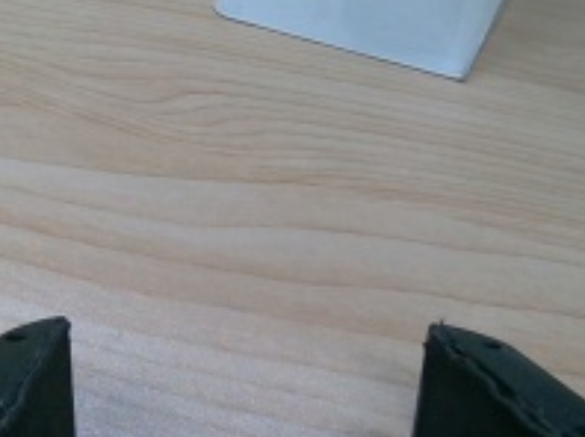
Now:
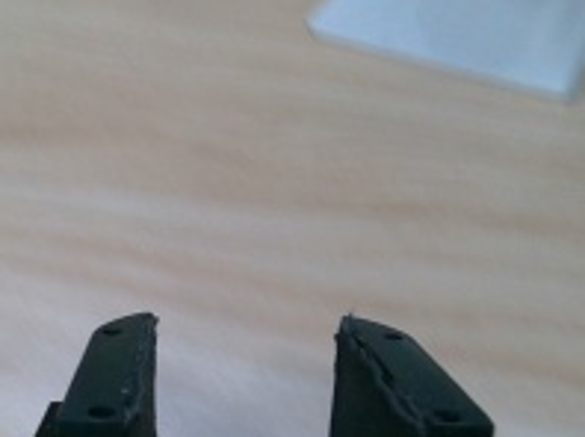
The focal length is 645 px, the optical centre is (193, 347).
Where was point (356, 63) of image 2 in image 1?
[253, 42]
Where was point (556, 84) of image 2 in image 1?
[448, 65]
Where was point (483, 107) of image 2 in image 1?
[374, 85]
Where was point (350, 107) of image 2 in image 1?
[243, 83]
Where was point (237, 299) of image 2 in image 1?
[109, 263]
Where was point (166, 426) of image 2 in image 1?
hidden
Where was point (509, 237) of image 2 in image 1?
[389, 206]
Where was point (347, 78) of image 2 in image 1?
[243, 56]
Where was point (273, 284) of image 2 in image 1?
[147, 249]
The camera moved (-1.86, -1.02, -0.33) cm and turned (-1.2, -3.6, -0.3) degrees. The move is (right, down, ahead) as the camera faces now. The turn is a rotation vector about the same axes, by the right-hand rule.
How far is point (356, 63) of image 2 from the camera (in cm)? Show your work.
In image 1: (253, 42)
Lens distortion: small
Corrected for the turn = (253, 42) rotated by (1.2, 3.6, 0.3) degrees = (297, 23)
Parallax in x = 297 - 356 = -59 px
Pixels from centre = 297 - 193 = 104 px
Depth = (focal length * move right - pixels from centre * move ahead) / parallax = (645 * (-1.86) - 104 * (-0.33)) / (-59) = (-1199.7 - (-34.32)) / (-59) = -1165.38 / (-59) = 19.8 cm
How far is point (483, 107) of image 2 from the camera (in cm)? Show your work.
In image 1: (374, 85)
Lens distortion: small
Corrected for the turn = (374, 85) rotated by (1.2, 3.6, 0.3) degrees = (422, 65)
Parallax in x = 422 - 483 = -61 px
Pixels from centre = 422 - 193 = 229 px
Depth = (focal length * move right - pixels from centre * move ahead) / parallax = (645 * (-1.86) - 229 * (-0.33)) / (-61) = (-1199.7 - (-75.57)) / (-61) = -1124.13 / (-61) = 18.4 cm
